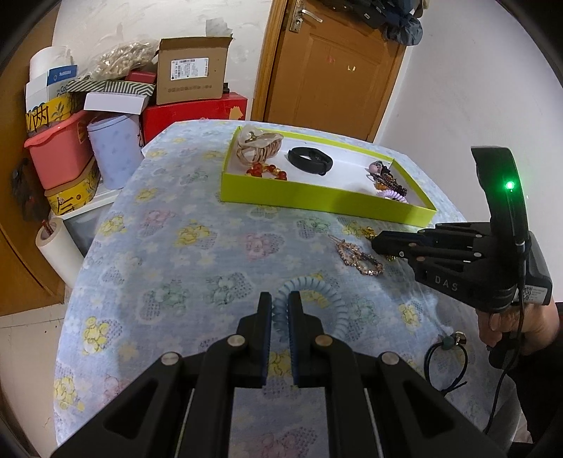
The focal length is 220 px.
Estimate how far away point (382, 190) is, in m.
0.295
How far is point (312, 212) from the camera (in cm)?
22.8
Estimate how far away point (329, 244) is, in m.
0.199
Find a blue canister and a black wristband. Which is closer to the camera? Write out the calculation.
Blue canister: at (116, 138), depth: about 47.2 cm
Black wristband: at (319, 162), depth: about 27.3 cm
Comparison: 27.3 < 47.2
Closer: black wristband
